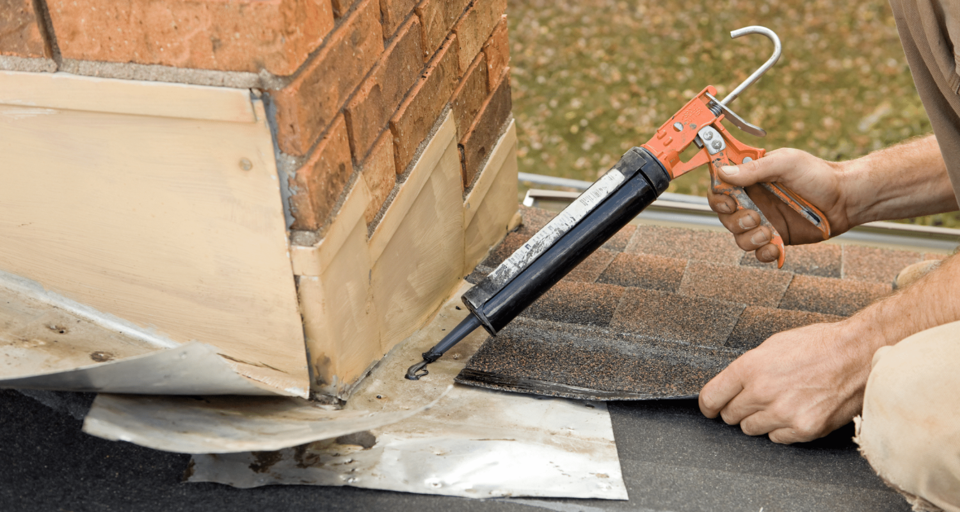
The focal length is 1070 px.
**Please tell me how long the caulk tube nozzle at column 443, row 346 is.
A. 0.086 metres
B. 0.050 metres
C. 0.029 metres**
A.

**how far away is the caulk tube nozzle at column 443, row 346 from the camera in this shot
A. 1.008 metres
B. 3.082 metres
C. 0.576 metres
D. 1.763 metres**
A.

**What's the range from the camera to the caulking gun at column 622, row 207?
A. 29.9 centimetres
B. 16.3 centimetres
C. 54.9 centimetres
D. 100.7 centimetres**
D.

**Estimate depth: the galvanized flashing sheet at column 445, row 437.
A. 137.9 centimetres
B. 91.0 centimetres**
B.

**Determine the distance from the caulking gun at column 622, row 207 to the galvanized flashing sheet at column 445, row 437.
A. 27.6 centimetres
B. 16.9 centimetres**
A.

